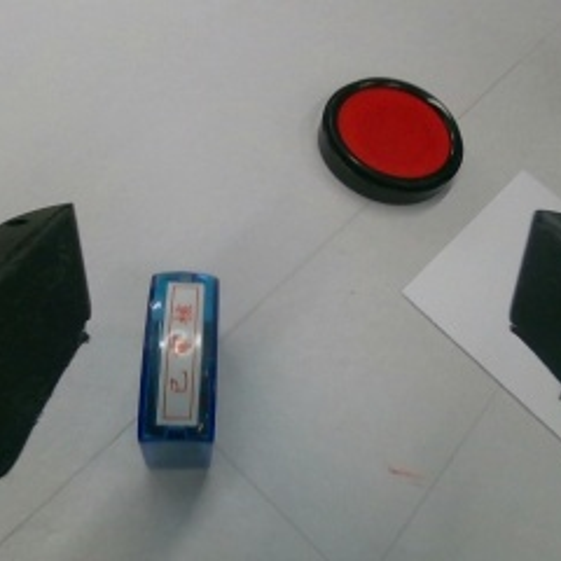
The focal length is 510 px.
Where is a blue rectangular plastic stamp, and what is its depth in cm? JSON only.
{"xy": [178, 382], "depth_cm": 12.9}
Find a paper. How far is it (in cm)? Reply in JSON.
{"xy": [461, 291], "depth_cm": 21.7}
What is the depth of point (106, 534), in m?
0.156
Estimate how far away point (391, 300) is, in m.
0.210
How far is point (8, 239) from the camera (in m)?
0.081
